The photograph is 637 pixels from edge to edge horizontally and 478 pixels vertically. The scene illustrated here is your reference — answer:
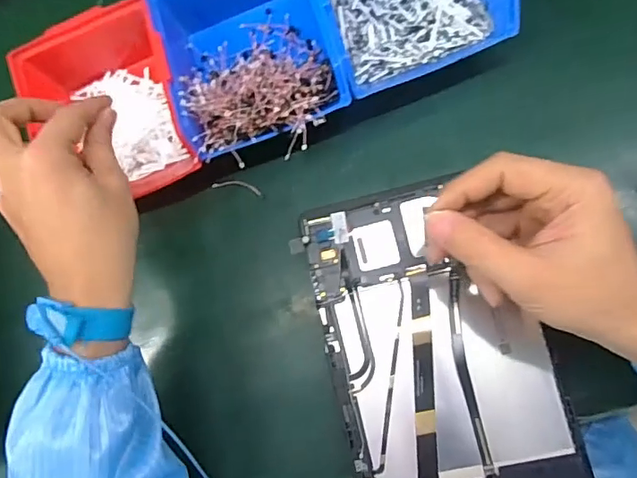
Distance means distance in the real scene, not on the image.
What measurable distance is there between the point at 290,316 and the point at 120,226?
144 mm

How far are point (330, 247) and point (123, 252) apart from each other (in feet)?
0.468

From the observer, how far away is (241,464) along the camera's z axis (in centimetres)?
37.8

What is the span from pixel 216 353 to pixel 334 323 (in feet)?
0.349

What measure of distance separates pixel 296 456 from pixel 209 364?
3.95 inches

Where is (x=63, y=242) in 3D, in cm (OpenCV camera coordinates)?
(-15.0, 0.3, 29.7)

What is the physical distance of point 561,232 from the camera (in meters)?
0.262

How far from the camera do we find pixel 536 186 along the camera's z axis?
0.874 ft

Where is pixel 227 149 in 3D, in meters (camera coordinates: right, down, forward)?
(-0.067, -0.065, 0.381)

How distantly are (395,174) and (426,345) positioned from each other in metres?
0.140

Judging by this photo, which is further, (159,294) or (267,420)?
(159,294)

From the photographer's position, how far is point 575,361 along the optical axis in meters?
0.378

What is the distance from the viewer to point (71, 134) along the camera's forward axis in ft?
1.040

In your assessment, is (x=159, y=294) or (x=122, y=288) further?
(x=159, y=294)

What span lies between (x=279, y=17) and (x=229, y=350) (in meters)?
0.277

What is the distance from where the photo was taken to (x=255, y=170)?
423mm

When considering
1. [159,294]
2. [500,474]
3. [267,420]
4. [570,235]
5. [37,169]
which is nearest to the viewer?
[570,235]

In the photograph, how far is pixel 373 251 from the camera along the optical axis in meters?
0.372

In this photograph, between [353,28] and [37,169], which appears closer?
[37,169]

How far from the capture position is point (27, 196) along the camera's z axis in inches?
11.83

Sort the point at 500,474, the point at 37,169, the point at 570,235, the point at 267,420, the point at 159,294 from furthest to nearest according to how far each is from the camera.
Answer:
the point at 159,294 → the point at 267,420 → the point at 500,474 → the point at 37,169 → the point at 570,235

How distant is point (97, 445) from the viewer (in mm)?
281

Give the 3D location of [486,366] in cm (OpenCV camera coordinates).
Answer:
(16.4, 12.6, 49.4)
